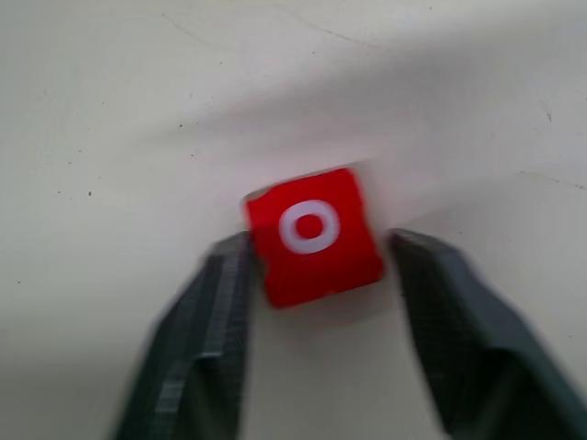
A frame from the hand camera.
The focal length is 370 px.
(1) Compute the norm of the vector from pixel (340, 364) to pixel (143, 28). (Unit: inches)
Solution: 4.4 inches
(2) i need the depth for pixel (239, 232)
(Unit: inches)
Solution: 3.9 inches
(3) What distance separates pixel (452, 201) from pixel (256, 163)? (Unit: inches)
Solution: 2.2 inches
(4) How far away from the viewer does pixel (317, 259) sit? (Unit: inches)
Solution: 3.9 inches
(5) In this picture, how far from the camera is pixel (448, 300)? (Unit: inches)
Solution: 2.7 inches
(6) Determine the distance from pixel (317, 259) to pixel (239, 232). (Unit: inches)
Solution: 0.9 inches
